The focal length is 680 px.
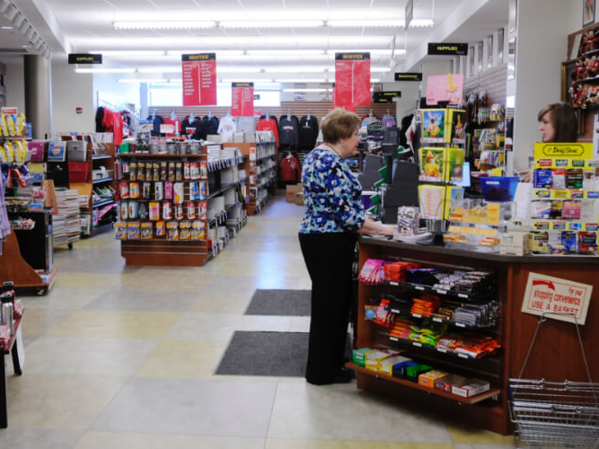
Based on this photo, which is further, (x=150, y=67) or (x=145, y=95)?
(x=145, y=95)

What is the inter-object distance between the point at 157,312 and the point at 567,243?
366 cm

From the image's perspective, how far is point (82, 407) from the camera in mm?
3846

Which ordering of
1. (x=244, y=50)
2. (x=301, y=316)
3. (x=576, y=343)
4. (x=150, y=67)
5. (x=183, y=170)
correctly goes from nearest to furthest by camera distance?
(x=576, y=343), (x=301, y=316), (x=183, y=170), (x=244, y=50), (x=150, y=67)

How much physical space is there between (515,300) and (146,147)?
18.5 ft

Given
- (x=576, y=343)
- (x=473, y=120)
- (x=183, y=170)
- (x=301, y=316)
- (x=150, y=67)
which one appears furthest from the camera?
(x=150, y=67)

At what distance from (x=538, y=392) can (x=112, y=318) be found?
3635 mm

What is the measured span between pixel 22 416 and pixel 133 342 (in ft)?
4.75

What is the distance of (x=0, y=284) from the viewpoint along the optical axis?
6599 mm

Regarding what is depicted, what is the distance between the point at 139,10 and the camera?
12328 mm

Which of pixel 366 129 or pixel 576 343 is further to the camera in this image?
pixel 366 129

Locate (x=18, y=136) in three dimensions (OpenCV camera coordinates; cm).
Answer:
(-288, -90, 680)

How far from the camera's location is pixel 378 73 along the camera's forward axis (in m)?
23.1

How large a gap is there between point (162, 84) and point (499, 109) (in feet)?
61.9

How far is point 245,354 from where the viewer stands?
4.86 meters

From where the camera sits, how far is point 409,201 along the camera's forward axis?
455cm

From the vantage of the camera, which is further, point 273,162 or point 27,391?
point 273,162

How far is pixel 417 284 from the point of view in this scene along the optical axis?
382cm

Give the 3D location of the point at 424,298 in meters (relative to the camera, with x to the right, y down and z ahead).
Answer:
(0.71, 0.42, 3.90)

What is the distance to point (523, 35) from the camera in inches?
316

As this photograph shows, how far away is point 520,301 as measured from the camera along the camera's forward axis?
355 cm

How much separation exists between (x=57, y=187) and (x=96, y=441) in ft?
24.5

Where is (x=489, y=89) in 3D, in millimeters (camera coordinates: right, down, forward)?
(3237, -2303, 11730)
